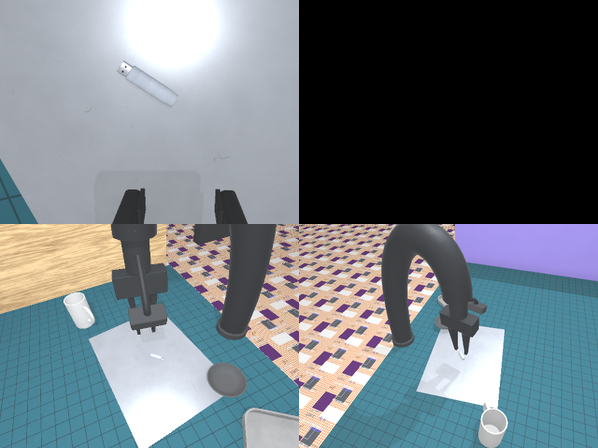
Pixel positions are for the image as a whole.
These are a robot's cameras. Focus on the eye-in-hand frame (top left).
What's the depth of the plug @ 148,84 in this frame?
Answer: 192 millimeters
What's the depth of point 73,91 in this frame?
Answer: 207 millimeters
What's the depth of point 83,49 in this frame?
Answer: 197 millimeters
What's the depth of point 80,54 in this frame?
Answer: 198 millimeters
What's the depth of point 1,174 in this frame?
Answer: 232 millimeters
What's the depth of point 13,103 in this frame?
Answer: 213 millimeters
